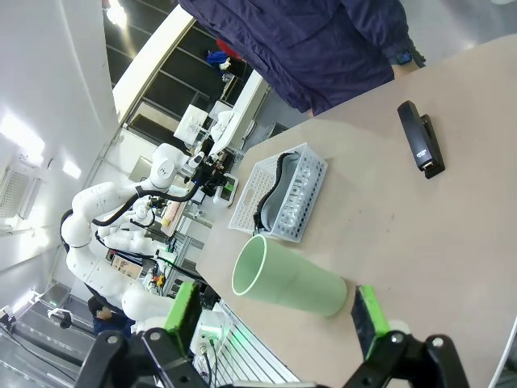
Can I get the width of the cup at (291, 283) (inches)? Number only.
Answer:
3
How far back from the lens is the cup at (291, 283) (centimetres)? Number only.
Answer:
37
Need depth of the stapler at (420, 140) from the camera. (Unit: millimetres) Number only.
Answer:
355
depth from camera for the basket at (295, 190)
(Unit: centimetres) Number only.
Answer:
60
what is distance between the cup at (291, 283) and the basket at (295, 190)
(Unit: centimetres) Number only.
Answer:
27
